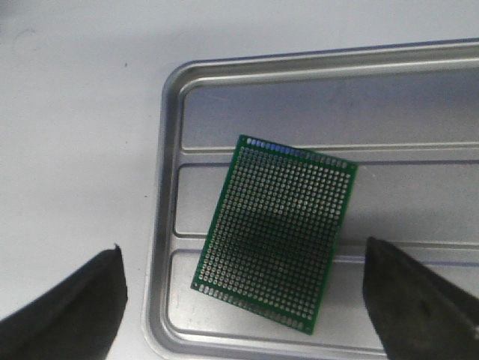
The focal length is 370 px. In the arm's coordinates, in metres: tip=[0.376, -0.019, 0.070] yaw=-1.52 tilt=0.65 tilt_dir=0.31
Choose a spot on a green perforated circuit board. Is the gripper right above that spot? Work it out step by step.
Green perforated circuit board: at (275, 232)
Where the gripper would land: (271, 271)
Offset right in the picture ≈ 0.003 m
Offset up in the picture ≈ 0.018 m
Picture right, in the arm's axes = (cos(yaw), sin(yaw)) = (cos(-1.52), sin(-1.52)) = (0.051, -0.999)
Picture up, in the arm's axes = (-sin(yaw), cos(yaw)) = (0.999, 0.051)
Move = offset right * picture right + offset up * picture up = 0.003 * (0.051, -0.999) + 0.018 * (0.999, 0.051) = (0.018, -0.002) m
New position = tip + move = (0.376, -0.019) + (0.018, -0.002) = (0.394, -0.021) m
Length of the move = sqrt(0.018^2 + (-0.002)^2) = 0.018 m
Lined up (within 0.02 m)? 0.018 < 0.02, so yes
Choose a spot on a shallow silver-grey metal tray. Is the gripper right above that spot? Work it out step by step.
Shallow silver-grey metal tray: at (168, 225)
Where the gripper would land: (271, 271)
Offset right in the picture ≈ -0.053 m
Offset up in the picture ≈ 0.024 m
Picture right, in the arm's axes = (cos(yaw), sin(yaw)) = (cos(-1.52), sin(-1.52)) = (0.051, -0.999)
Picture up, in the arm's axes = (-sin(yaw), cos(yaw)) = (0.999, 0.051)
Move = offset right * picture right + offset up * picture up = -0.053 * (0.051, -0.999) + 0.024 * (0.999, 0.051) = (0.021, 0.054) m
New position = tip + move = (0.376, -0.019) + (0.021, 0.054) = (0.397, 0.035) m
Length of the move = sqrt(0.021^2 + 0.054^2) = 0.058 m
Lined up (within 0.02 m)? 0.058 >= 0.02, so no
